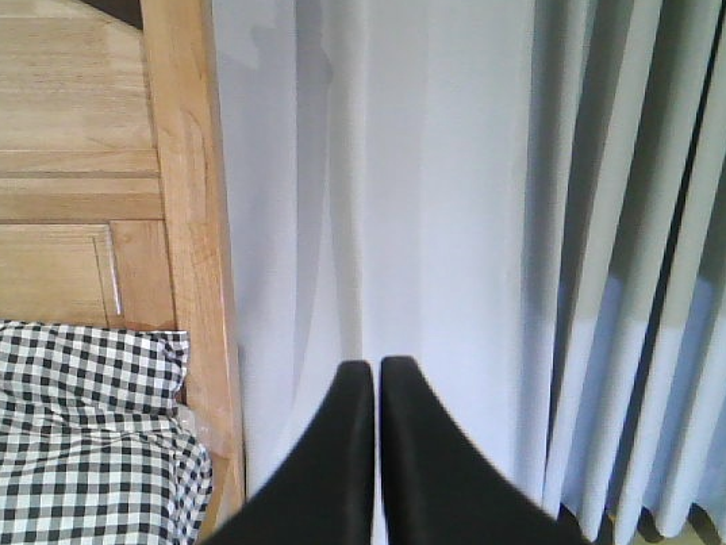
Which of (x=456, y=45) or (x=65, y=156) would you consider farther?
(x=456, y=45)

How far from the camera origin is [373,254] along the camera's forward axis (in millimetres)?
873

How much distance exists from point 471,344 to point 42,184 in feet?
1.924

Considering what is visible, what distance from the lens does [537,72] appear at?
905 millimetres

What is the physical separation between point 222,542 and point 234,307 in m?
0.814

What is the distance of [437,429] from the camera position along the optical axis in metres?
0.092

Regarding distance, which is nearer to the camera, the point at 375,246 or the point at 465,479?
the point at 465,479

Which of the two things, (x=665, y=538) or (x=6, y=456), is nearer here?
(x=6, y=456)

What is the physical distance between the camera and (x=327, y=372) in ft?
3.176

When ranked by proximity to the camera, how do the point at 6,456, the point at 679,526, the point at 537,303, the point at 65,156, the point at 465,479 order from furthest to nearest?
the point at 679,526 → the point at 537,303 → the point at 65,156 → the point at 6,456 → the point at 465,479

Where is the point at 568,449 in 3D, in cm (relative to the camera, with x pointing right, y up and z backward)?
(35.5, -30.5, -117.6)

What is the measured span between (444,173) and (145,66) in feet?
1.284

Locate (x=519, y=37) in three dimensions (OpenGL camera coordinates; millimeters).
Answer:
(193, 290, -812)

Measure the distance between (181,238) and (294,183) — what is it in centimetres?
18.8

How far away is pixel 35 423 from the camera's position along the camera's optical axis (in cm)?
73.8

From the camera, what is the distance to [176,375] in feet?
2.752

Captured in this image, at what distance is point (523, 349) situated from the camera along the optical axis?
3.503 feet

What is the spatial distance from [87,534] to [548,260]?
704 millimetres

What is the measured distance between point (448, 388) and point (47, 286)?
1.797 ft

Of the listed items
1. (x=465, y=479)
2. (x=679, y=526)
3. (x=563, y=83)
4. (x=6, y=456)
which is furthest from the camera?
(x=679, y=526)

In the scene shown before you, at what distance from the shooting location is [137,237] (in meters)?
0.791

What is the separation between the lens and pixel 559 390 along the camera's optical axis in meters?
1.125

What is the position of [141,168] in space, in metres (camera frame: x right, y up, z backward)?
(-0.250, 0.118, -0.757)
